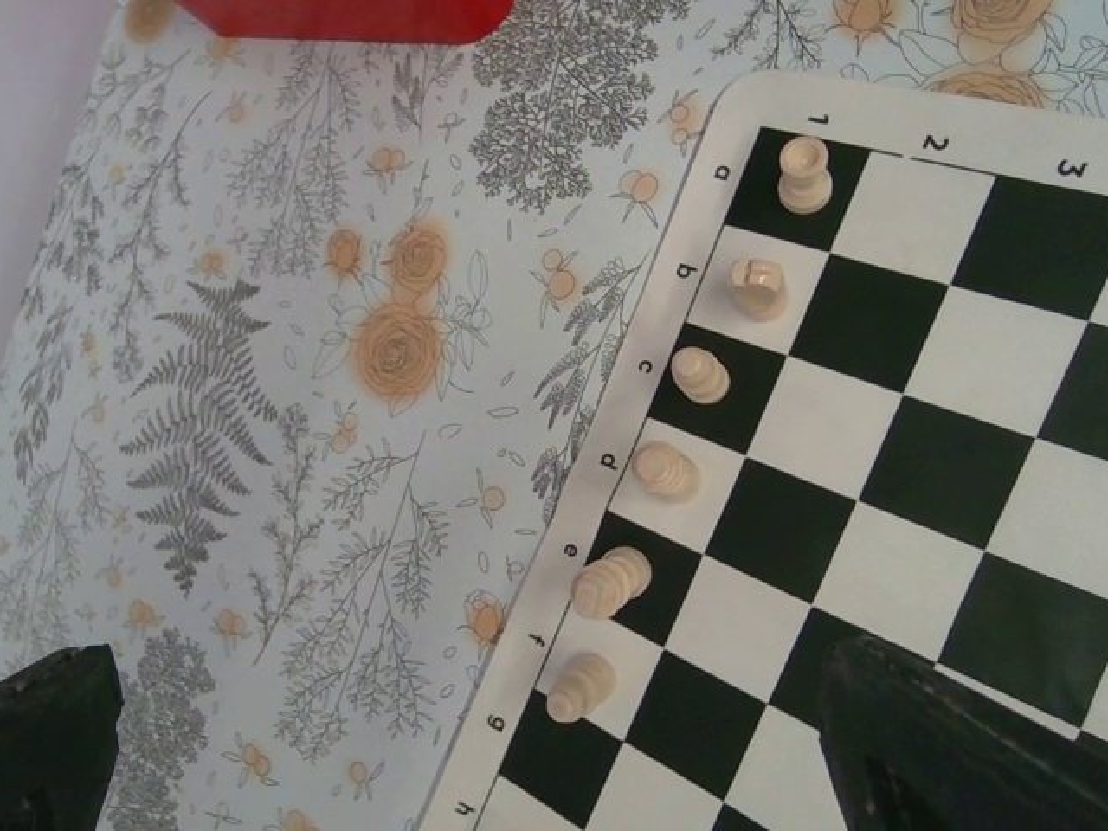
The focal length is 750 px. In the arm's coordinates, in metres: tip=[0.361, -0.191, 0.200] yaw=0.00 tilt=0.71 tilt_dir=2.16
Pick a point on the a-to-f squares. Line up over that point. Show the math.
A-to-f squares: at (663, 470)
Where the gripper would land: (701, 575)
Gap right in the image ≈ -0.002 m
Gap up in the image ≈ 0.035 m
Image right, in the arm's axes = (cos(yaw), sin(yaw)) = (cos(0.00), sin(0.00)) = (1.000, 0.000)
Image up, in the arm's axes = (-sin(yaw), cos(yaw)) = (0.000, 1.000)
Move = gap right × image right + gap up × image up = -0.002 × (1.000, 0.000) + 0.035 × (0.000, 1.000) = (-0.002, 0.035) m
Target = tip + move = (0.361, -0.191) + (-0.002, 0.035) = (0.359, -0.156) m
Distance to move = √((-0.002)² + 0.035²) = 0.035 m
Lined up before the move (within 0.02 m)? 0.035 ≥ 0.02, so no
